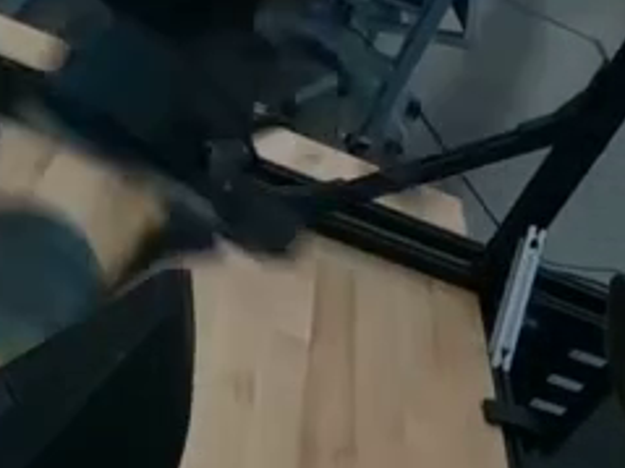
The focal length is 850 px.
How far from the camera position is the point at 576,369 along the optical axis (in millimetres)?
1002

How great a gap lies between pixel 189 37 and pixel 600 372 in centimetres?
82.7

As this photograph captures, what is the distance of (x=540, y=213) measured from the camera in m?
0.884

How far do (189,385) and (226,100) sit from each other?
21.9cm

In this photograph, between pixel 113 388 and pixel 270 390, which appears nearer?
pixel 113 388

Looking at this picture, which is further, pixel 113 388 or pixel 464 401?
pixel 464 401

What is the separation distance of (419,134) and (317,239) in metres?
2.261

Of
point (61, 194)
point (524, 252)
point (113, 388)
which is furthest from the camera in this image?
point (524, 252)

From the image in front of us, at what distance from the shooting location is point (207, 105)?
0.310 meters

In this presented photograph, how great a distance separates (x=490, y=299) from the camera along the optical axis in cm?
94.4

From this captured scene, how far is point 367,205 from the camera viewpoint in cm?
97.1

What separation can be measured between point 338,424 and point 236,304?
14.5cm

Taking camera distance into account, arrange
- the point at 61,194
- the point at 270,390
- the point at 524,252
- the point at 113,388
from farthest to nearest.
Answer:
the point at 524,252, the point at 61,194, the point at 270,390, the point at 113,388

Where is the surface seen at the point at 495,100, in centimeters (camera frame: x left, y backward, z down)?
(-80.9, -367.4, -58.9)

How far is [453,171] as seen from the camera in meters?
0.861

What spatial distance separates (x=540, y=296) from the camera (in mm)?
969

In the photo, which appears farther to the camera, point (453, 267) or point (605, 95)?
point (453, 267)

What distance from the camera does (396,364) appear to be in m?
0.809

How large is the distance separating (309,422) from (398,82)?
6.679ft

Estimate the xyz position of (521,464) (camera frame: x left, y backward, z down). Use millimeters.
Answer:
(-191, -777, 208)

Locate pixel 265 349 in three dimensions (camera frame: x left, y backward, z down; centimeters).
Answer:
(4.0, -75.3, 9.9)

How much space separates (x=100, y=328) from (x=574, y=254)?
3102mm

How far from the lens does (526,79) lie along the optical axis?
405.1 cm
